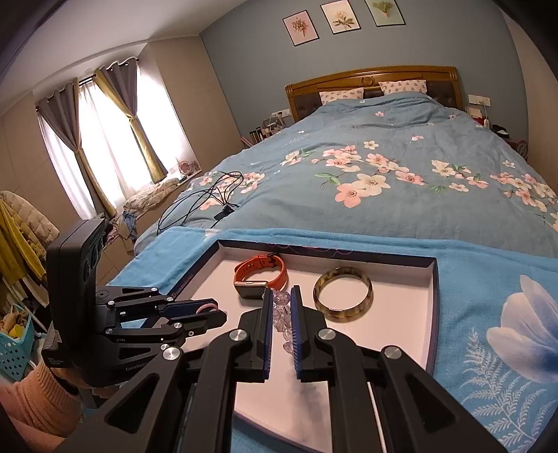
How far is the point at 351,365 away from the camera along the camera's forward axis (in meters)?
0.059

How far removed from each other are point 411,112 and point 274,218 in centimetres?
139.6

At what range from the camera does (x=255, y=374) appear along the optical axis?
0.204 feet

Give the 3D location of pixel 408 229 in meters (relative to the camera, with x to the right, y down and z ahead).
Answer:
(0.240, 0.002, 0.349)

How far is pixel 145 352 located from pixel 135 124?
267.7 centimetres

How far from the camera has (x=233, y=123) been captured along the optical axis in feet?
8.841

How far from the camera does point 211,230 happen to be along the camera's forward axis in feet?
1.390

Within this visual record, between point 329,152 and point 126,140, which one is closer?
point 329,152

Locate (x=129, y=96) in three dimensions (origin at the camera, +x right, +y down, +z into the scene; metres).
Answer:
(-1.741, -1.566, 1.715)

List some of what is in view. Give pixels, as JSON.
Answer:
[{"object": "blue basket", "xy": [15, 352]}, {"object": "bangle", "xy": [342, 293]}]

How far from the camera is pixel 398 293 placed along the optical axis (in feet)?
0.602

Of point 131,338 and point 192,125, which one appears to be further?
point 192,125

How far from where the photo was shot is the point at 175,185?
7.077 ft

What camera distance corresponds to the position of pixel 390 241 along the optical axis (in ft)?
0.786

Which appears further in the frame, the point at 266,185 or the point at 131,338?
the point at 266,185

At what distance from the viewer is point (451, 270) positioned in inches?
6.83

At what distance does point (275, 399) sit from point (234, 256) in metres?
0.217

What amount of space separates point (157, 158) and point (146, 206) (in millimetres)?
663
